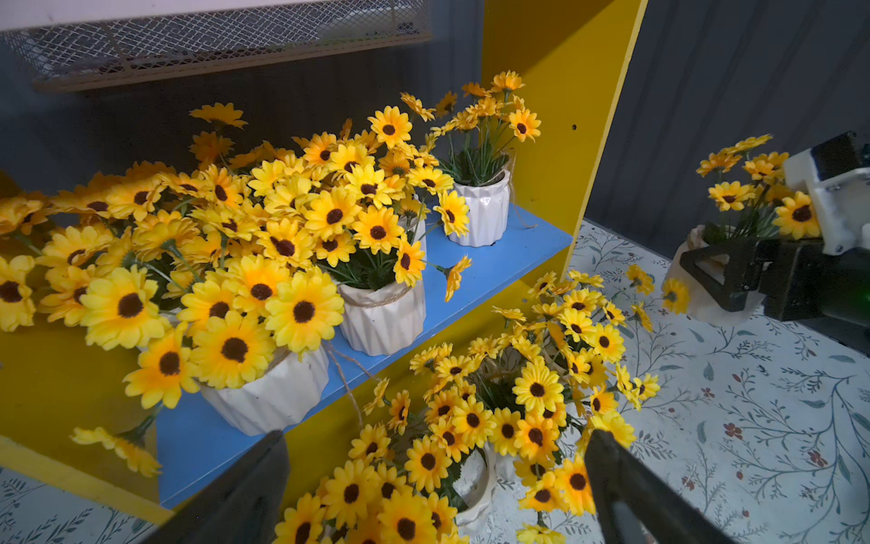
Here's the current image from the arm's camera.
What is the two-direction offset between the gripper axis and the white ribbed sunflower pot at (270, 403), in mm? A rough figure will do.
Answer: 122 mm to the left; 95 mm down.
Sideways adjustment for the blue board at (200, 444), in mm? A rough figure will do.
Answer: 190 mm to the left.
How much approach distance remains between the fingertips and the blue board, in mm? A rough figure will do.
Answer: Around 99 mm.
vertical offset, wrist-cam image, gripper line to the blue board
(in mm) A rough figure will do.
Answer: 141 mm down.
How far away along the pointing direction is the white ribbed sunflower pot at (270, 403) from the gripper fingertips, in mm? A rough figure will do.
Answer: Around 98 mm.
